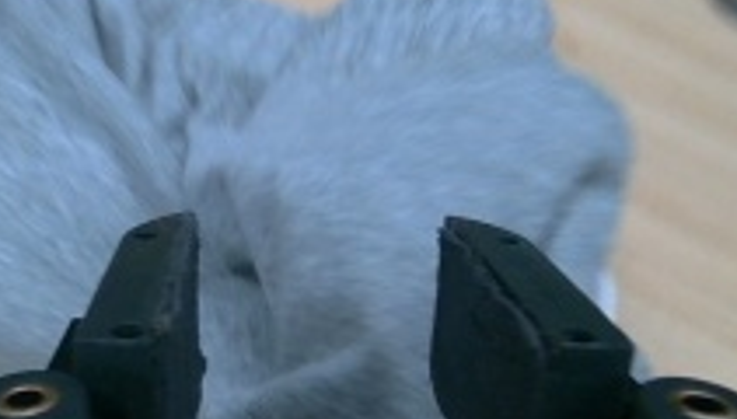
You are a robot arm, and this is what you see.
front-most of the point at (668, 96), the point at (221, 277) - the point at (221, 277)
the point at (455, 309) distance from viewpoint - 9.9 cm
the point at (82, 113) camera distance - 20.9 cm
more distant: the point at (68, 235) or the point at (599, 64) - the point at (599, 64)
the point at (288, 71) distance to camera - 23.5 cm
